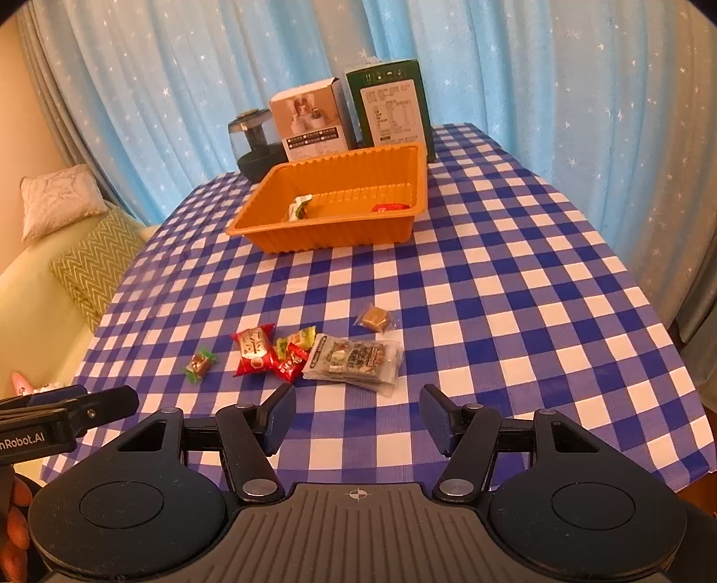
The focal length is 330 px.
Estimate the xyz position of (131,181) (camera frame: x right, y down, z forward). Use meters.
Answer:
(-1.059, -0.595, 1.208)

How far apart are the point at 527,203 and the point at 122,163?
158.1 cm

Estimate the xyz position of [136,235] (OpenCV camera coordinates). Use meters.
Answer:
(-0.979, -0.328, 1.208)

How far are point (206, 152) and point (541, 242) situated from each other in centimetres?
115.5

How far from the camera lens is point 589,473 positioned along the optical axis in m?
0.052

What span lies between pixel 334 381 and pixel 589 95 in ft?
2.985

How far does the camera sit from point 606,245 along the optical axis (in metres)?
0.335

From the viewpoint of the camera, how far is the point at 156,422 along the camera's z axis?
7.5cm

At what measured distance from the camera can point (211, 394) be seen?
32.8cm

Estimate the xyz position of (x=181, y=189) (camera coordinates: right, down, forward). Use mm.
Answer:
(-752, -509, 1212)

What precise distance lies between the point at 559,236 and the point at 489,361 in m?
0.219

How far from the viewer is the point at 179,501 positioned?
0.157 ft

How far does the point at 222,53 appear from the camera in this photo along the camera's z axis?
731mm

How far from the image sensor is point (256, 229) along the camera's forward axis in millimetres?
418

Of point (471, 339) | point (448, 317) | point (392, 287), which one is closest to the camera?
point (471, 339)

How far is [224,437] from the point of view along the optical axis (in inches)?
2.92

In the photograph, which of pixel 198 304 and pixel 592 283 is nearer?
pixel 592 283

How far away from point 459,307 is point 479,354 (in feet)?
0.201

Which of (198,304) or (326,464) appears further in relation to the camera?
(198,304)

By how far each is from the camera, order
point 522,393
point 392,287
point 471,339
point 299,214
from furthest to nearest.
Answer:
point 299,214 → point 392,287 → point 471,339 → point 522,393

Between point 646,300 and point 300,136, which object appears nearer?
point 646,300

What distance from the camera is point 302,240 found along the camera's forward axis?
44.4 cm

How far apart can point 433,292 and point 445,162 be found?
1.140ft
